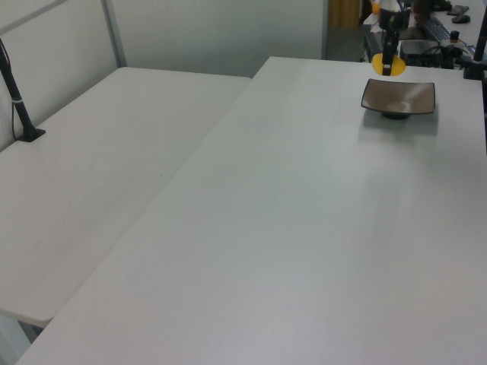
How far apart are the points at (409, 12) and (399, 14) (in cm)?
2.6
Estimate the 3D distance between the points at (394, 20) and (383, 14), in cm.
3.4
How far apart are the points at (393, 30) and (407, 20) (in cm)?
4.2
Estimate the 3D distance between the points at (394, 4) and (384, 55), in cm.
12.9
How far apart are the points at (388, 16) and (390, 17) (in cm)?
0.7
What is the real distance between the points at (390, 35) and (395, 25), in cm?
2.7
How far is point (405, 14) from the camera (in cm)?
118.7
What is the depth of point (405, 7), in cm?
116.7
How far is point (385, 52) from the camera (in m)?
1.223
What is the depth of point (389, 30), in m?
1.213
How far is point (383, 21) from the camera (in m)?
1.213
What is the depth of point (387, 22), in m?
1.204
